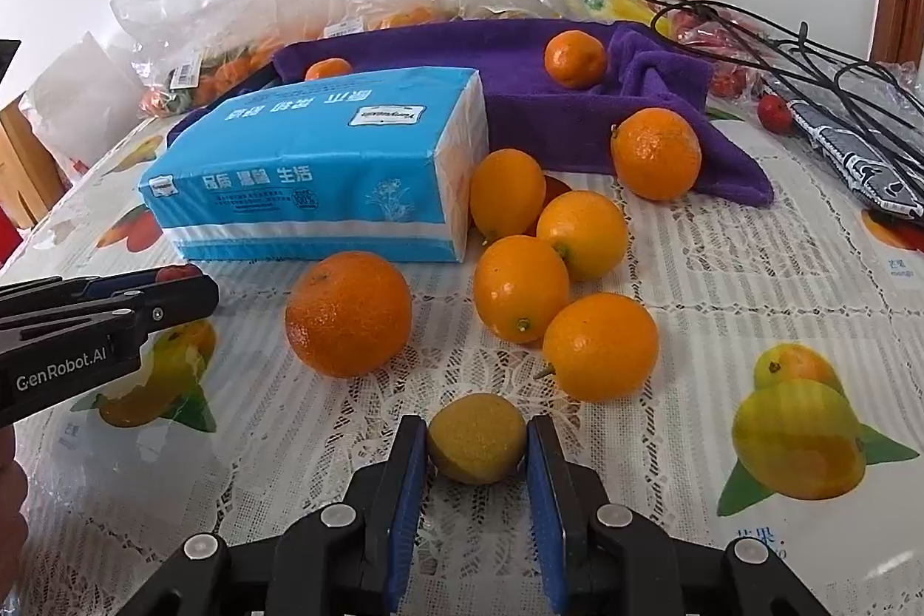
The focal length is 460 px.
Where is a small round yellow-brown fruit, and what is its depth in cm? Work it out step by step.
Location: (477, 433)
Edge pixels: (476, 393), (476, 484)
Apparent size = 484 − 393 = 91 px
Real size ≈ 2.3 cm
Depth = focal length × real size ÷ apparent size = 460 × 2.3 ÷ 91 = 11.6 cm
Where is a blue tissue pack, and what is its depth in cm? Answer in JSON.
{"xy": [321, 166], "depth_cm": 15.0}
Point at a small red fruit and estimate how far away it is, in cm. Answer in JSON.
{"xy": [772, 109], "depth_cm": 24.3}
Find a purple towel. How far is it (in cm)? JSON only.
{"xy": [542, 120], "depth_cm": 21.0}
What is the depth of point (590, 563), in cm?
6.7
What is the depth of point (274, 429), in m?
0.136
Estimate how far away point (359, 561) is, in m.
0.067
